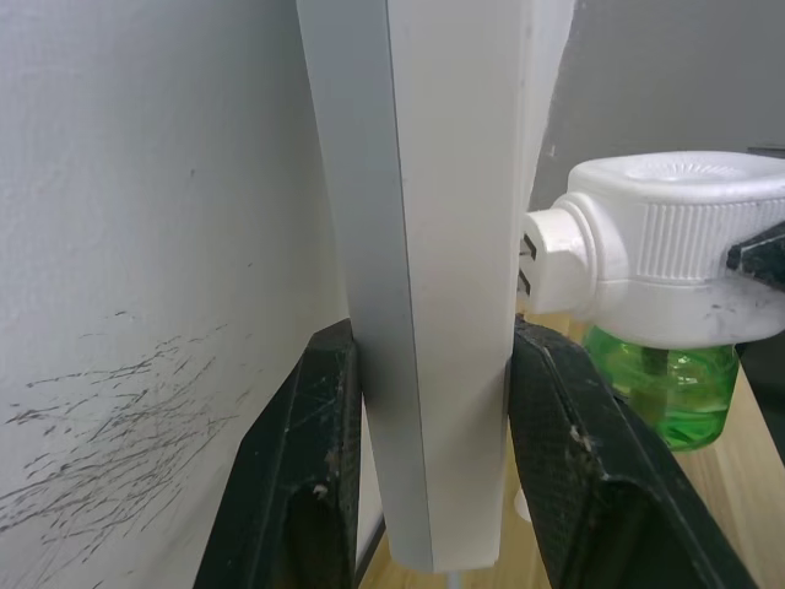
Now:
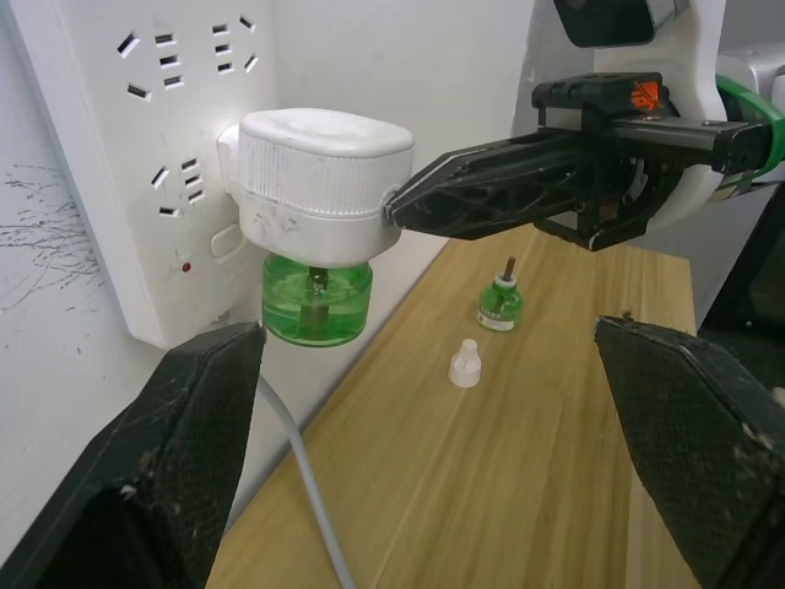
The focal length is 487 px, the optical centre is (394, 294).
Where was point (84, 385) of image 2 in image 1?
out of view
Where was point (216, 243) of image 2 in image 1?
hidden
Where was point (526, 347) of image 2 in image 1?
hidden
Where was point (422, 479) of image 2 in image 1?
out of view
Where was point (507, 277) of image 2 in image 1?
hidden
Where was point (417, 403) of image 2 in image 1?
hidden
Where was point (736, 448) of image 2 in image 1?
on the gripper
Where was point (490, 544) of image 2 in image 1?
out of view
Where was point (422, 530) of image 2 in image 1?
out of view
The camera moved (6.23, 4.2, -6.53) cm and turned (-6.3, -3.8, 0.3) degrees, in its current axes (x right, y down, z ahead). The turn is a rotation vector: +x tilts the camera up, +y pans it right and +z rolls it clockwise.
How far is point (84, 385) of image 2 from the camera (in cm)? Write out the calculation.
In image 1: out of view, so can't triangulate
Depth ≈ 18.8 cm
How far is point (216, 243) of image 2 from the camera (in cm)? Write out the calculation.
In image 1: hidden, so can't triangulate
Depth ≈ 18.8 cm
